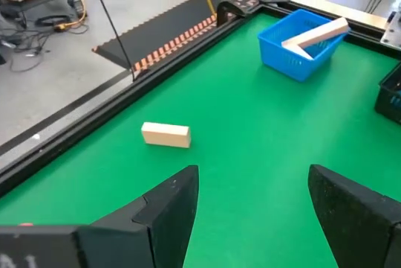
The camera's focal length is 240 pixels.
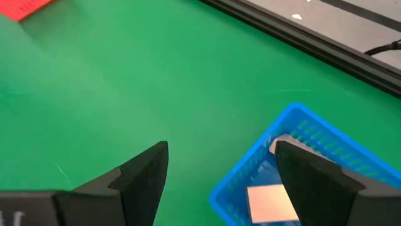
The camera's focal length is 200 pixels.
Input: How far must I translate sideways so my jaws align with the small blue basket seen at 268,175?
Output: For the small blue basket seen at 268,175: 5.6 centimeters to the right.
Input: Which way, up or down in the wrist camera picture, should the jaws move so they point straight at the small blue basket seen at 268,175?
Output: Down, toward the small blue basket seen at 268,175.
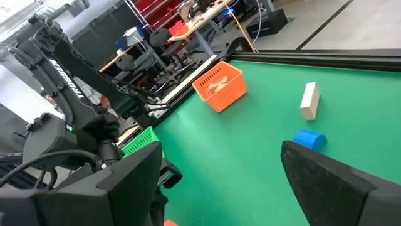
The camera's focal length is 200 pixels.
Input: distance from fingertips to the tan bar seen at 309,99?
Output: approx 26.5 centimeters
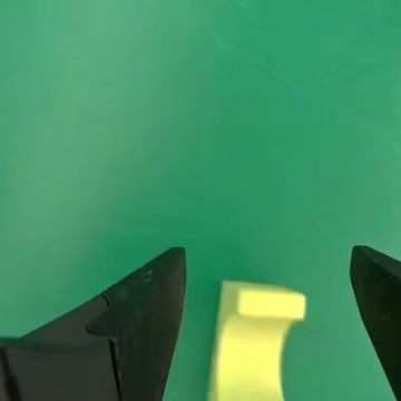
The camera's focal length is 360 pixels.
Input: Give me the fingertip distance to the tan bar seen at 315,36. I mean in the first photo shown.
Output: Approximately 41.6 centimeters.
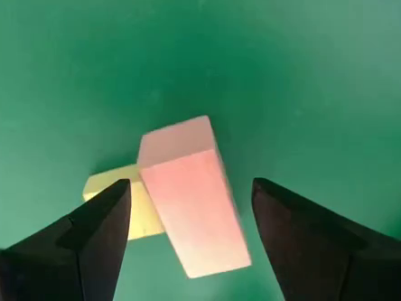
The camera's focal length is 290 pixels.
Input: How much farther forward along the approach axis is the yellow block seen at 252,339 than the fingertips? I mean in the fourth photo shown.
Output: 2.7 centimeters from the fingertips.
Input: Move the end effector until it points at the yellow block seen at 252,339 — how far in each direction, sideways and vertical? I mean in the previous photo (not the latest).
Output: That's 0.3 centimeters to the left and 5.0 centimeters down.
